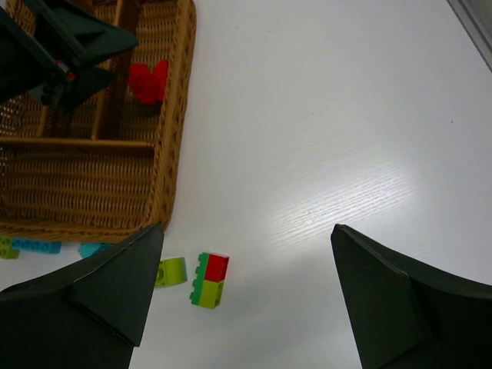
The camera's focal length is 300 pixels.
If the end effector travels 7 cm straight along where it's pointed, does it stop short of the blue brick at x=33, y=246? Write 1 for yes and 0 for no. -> 1
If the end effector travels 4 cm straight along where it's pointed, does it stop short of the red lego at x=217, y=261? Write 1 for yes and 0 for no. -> 1
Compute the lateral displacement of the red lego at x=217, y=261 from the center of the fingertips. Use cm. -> left: 3.7 cm
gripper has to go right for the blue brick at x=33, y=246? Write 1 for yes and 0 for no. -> 0
